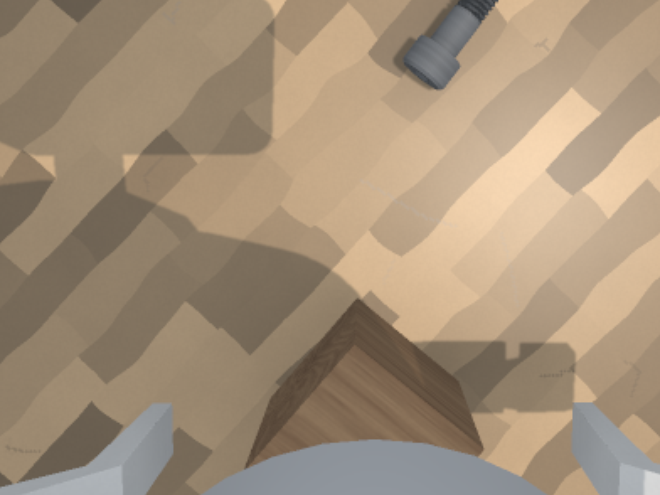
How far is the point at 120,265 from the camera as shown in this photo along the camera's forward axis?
0.528ft

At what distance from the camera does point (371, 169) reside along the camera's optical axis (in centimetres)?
15.2

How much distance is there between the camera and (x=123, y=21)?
150mm

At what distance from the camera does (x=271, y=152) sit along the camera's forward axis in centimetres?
15.3

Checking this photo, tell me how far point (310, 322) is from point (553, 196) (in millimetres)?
72

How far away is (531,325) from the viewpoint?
0.157 metres

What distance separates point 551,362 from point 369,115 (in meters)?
0.082

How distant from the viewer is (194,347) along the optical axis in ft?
0.537

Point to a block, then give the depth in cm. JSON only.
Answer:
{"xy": [366, 394], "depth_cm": 12.6}

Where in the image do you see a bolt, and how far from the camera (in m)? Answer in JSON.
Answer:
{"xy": [458, 26], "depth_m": 0.135}

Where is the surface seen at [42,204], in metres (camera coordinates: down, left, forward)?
(-0.011, 0.072, 0.159)

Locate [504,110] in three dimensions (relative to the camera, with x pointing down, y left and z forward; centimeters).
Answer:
(-3.5, -4.5, 14.7)

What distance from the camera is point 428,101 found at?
0.148 meters

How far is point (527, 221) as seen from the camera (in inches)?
6.00
